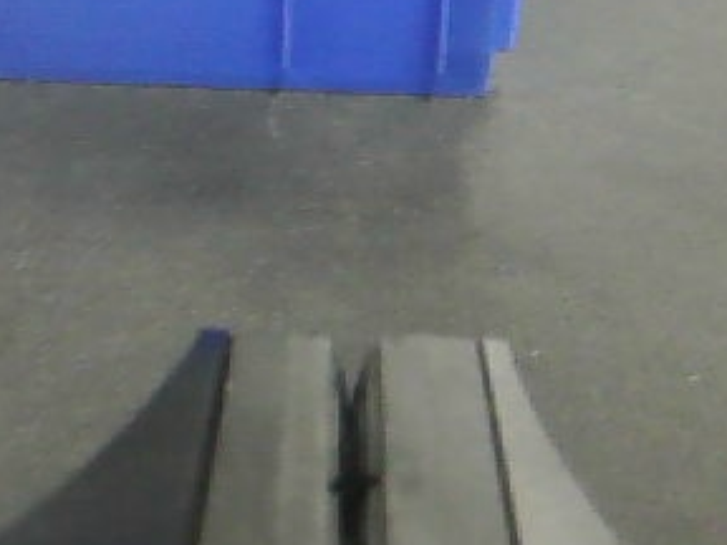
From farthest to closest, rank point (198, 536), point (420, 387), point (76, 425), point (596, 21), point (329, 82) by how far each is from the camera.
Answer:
1. point (596, 21)
2. point (329, 82)
3. point (76, 425)
4. point (420, 387)
5. point (198, 536)

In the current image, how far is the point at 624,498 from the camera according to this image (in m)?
0.31

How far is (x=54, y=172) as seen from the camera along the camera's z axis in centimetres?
44.4

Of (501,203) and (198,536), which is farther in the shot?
(501,203)

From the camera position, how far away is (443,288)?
390 millimetres

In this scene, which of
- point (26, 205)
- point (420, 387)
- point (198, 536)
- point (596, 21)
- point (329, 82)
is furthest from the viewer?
point (596, 21)

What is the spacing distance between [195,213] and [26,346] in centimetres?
9.2

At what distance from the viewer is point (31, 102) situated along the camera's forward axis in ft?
1.63

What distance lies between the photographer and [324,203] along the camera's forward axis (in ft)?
1.43

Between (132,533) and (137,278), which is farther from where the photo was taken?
(137,278)

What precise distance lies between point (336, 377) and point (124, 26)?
421mm

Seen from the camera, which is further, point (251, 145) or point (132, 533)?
point (251, 145)

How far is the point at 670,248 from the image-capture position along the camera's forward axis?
424 mm

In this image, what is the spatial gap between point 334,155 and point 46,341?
0.15 metres

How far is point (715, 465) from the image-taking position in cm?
32.5

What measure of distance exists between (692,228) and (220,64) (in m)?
0.20

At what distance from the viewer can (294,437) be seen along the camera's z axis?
0.328ft

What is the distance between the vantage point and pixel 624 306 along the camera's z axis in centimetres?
39.0

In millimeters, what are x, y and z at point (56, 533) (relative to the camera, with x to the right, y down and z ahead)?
(-21, 18, 87)

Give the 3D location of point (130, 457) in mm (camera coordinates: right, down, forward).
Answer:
(-18, 14, 98)

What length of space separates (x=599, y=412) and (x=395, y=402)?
244mm

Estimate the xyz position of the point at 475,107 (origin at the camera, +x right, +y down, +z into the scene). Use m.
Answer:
(0.048, -0.069, 0.518)

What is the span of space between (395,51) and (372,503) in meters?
0.43
